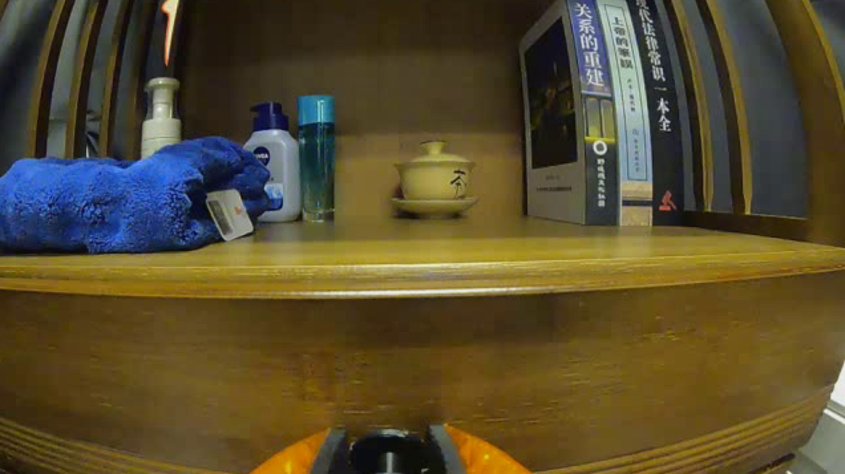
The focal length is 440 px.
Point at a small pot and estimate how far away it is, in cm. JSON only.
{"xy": [439, 171], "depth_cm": 41.1}
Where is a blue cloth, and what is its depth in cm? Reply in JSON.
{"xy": [96, 205], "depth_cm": 18.4}
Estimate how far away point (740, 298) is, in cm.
14.4
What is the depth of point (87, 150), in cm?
30.8
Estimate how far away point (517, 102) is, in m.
0.484
